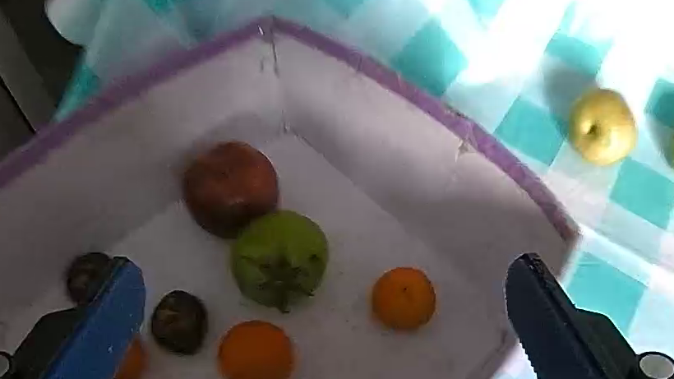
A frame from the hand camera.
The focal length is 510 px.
[request] Of the dark red apple at (230, 188) or the yellow apple at (602, 125), which would a right-moving sweep hit last?
[reply] the yellow apple
[request] Would turning the camera to the right make the yellow apple at (602, 125) drift toward the edge of the frame?
[reply] no
